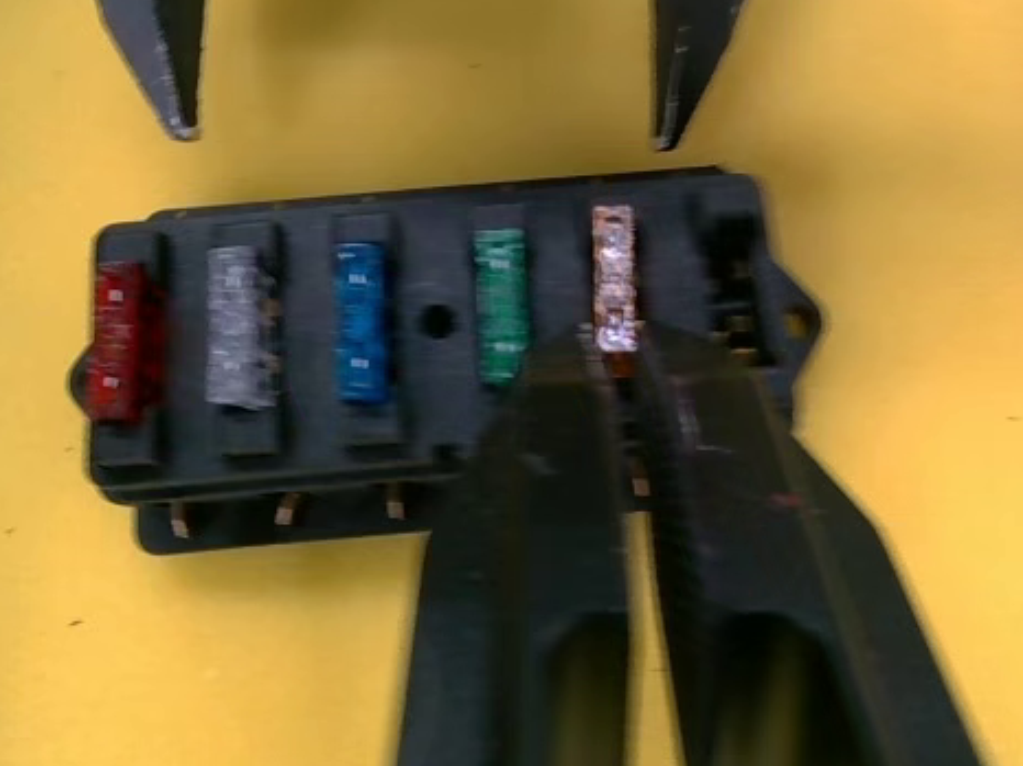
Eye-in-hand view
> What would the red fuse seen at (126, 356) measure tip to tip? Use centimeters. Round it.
2 cm.
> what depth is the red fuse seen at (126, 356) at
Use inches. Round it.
4 in.
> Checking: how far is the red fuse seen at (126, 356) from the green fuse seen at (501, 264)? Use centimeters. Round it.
5 cm.
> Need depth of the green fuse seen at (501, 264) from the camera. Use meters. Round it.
0.11 m.
